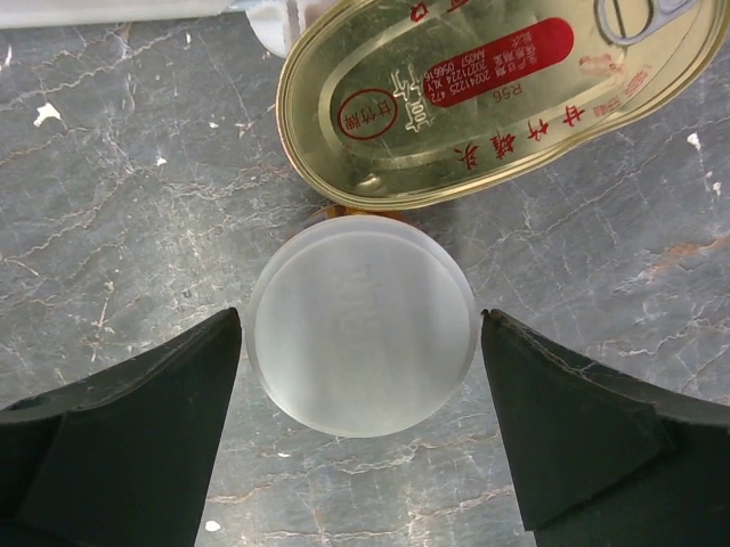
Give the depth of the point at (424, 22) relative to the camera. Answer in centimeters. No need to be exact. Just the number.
14
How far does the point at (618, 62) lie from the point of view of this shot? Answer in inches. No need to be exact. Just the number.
6
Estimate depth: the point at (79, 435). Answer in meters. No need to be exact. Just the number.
0.07
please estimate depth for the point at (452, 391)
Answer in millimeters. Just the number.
130
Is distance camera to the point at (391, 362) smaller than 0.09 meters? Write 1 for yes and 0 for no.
0
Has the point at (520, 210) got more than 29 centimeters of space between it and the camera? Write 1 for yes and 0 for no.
0
